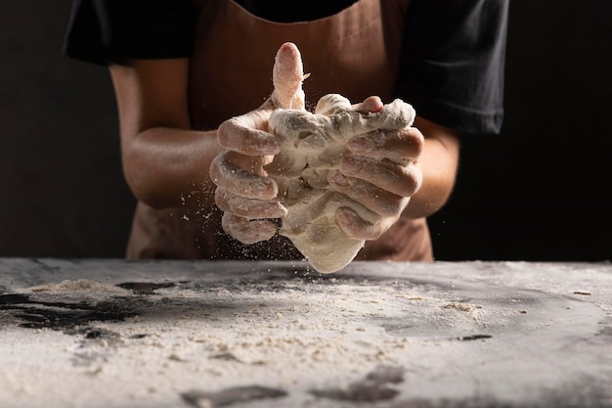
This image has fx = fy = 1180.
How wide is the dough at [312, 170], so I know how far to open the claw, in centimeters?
About 9.6 cm
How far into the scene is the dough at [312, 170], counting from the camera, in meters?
About 0.960 m
